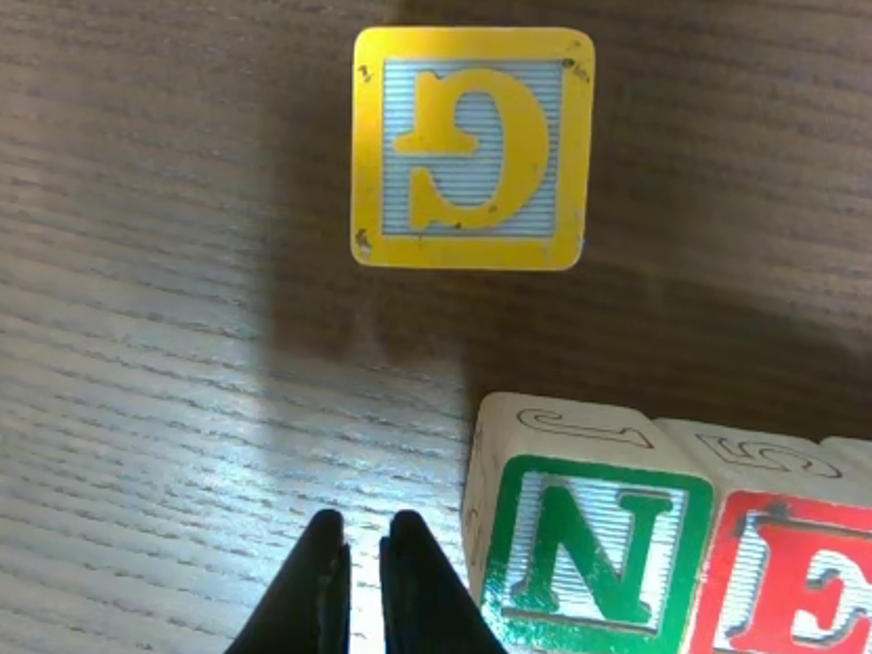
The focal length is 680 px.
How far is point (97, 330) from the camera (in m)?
0.126
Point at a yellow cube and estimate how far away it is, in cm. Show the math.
Location: (472, 95)
Edge pixels: (471, 267), (474, 28)
Size in the image = √((474 − 471)² + (267 − 28)²) = 239 px
Actual size ≈ 3.0 cm
Depth = focal length × actual size ÷ size in the image = 680 × 3.0 ÷ 239 = 8.5 cm
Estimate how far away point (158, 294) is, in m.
0.124
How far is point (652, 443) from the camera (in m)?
0.103
